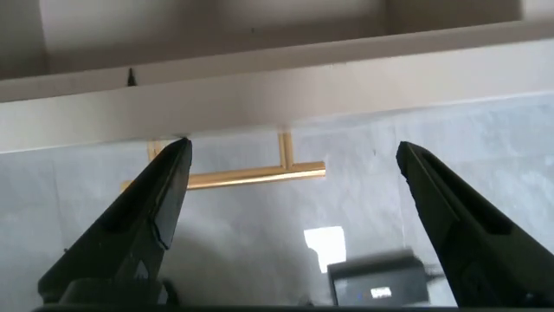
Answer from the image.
The distance from the camera to pixel (294, 230) is 73.0 centimetres.
